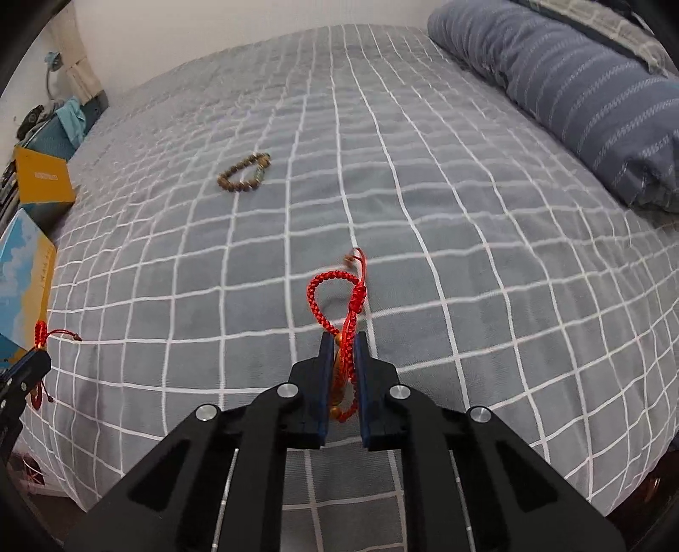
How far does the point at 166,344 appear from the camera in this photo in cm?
15.2

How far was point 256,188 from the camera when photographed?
22.6 centimetres

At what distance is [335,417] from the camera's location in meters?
0.112

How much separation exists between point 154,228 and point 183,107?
19.52 inches

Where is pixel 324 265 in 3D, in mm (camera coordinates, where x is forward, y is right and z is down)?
(177, -15, -8)

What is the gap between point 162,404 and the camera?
12.8 cm

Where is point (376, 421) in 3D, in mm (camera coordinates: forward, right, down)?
(65, 8, 41)

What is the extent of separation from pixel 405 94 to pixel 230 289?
16.32 inches

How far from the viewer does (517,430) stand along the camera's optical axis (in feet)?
0.371

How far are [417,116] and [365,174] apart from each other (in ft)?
0.555

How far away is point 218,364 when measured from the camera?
14.5cm

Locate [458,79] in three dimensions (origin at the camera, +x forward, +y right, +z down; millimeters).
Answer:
(425, 252, -445)

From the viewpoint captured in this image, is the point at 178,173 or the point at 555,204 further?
the point at 178,173

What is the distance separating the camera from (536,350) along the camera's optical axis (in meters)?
0.138

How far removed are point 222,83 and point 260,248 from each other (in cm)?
65.9

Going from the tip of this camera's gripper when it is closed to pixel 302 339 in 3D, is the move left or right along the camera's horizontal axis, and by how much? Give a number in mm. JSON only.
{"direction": "left", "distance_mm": 27}

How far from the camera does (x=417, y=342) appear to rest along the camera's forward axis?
148 mm

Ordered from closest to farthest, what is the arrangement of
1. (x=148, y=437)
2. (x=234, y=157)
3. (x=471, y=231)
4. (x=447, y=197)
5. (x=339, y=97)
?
(x=148, y=437), (x=471, y=231), (x=447, y=197), (x=234, y=157), (x=339, y=97)

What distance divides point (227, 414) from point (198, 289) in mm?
135

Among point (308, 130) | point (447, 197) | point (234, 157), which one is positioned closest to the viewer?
point (447, 197)

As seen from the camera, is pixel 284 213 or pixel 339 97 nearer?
pixel 284 213

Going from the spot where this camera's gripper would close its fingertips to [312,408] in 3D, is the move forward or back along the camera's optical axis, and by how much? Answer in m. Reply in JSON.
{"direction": "back", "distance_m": 0.061}

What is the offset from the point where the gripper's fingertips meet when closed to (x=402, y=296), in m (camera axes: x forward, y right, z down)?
(0.033, 0.034, -0.024)

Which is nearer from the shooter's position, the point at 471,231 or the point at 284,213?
the point at 471,231

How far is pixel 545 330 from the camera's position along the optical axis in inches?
5.61

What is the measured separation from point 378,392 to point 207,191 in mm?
252

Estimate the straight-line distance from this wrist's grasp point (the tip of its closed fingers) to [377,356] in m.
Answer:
0.026
